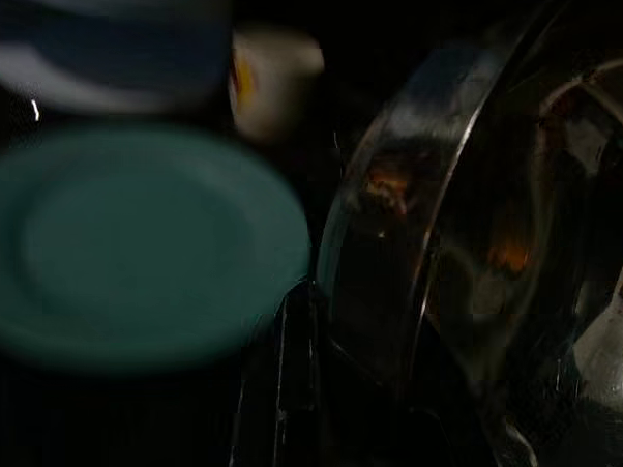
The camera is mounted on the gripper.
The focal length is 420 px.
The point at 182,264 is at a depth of 26 cm.
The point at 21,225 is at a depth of 25 cm.
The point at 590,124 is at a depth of 14 cm.
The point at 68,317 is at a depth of 21 cm.
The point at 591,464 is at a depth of 16 cm.
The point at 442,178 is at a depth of 6 cm.
